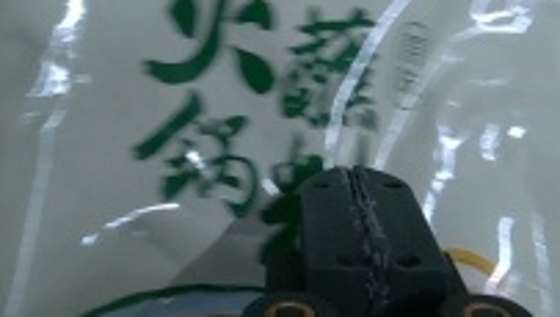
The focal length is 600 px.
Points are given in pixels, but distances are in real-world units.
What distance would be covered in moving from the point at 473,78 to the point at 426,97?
10mm

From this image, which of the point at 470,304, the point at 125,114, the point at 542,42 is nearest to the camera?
the point at 470,304

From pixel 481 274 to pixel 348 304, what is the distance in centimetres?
2.9

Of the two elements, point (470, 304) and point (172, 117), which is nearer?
point (470, 304)

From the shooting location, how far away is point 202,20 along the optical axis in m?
0.101

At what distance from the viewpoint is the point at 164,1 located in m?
0.100

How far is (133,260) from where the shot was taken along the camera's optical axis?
90 mm

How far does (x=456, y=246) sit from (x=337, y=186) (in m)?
0.022

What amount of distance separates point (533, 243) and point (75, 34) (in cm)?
9.2

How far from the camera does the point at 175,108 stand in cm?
9.6

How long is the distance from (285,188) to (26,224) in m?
0.039

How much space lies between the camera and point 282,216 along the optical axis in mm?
95

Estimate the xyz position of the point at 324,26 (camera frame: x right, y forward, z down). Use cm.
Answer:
(0.8, 10.6, -2.3)

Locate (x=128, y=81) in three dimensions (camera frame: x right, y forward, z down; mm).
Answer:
(-24, 96, -12)

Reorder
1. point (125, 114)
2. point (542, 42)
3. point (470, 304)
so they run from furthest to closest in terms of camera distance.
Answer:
point (542, 42) > point (125, 114) > point (470, 304)

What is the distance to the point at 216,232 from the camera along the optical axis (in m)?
0.093

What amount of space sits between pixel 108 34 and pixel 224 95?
0.021 m

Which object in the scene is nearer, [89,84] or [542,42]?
[89,84]

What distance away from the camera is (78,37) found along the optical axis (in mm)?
97

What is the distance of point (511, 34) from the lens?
125mm

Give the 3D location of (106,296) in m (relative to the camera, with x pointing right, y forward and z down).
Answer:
(-0.026, 0.089, 0.020)

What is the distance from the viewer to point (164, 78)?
0.318 ft
